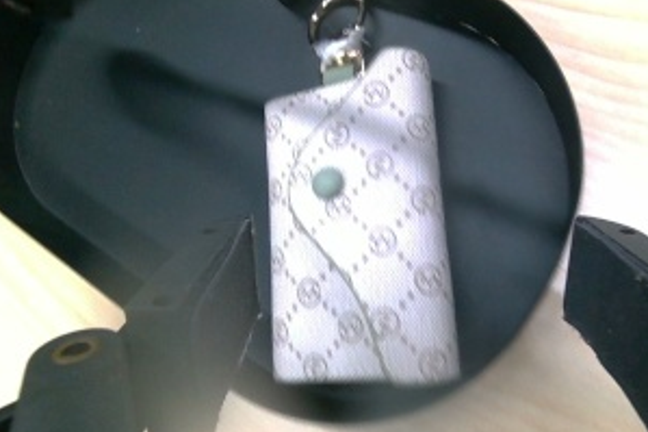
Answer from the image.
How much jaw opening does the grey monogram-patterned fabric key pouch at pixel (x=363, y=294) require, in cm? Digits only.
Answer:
6
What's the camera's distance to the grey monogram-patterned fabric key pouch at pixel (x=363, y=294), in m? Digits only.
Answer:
0.15
